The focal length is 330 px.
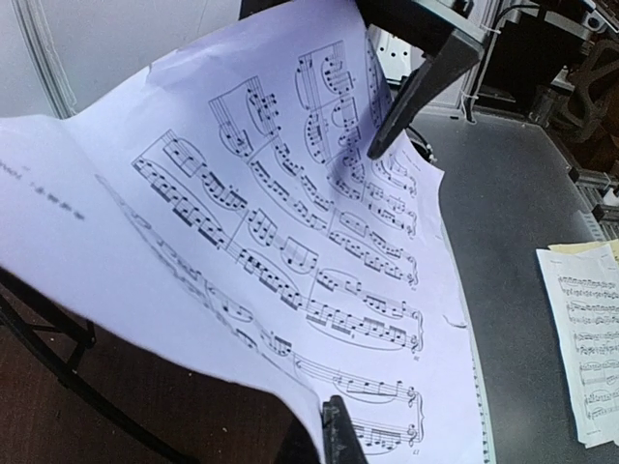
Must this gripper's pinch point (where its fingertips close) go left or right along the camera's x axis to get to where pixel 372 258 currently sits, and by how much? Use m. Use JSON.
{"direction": "right", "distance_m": 0.029}

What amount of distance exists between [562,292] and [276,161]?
0.46 m

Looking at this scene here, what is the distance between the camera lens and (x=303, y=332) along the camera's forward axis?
127 mm

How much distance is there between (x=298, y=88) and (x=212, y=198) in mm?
72

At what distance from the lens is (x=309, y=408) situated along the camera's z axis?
0.08 meters

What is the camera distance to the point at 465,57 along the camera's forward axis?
0.423 ft

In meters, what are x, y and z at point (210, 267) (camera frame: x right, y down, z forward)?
(-0.037, 0.009, 0.108)

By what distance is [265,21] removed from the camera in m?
0.12

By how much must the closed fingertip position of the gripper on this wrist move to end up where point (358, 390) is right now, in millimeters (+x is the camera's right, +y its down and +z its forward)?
(15, 6, 27)

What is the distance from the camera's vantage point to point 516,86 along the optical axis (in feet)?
2.50

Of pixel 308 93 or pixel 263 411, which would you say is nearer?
pixel 308 93

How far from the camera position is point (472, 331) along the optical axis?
358 mm

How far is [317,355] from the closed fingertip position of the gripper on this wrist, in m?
0.03

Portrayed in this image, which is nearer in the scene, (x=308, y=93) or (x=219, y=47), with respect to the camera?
(x=219, y=47)

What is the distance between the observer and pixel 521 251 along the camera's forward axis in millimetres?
433

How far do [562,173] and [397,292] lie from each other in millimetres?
667

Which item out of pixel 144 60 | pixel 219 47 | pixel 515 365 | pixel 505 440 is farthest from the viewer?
pixel 144 60

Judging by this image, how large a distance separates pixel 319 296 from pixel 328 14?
13.8cm

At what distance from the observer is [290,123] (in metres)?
0.15

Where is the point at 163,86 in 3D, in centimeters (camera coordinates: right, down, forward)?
(-5.8, -5.8, 10.3)

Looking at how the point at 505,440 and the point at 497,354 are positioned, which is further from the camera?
the point at 497,354

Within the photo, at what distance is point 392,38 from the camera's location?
393 mm

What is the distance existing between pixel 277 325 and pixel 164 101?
9.5 cm

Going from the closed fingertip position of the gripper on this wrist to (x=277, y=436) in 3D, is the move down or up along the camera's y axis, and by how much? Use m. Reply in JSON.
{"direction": "down", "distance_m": 0.143}

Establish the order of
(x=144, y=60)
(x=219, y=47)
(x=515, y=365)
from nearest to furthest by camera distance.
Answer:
(x=219, y=47) → (x=515, y=365) → (x=144, y=60)

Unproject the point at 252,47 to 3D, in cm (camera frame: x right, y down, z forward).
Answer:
(-2.8, -8.4, 12.2)

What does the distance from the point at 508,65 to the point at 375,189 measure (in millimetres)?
782
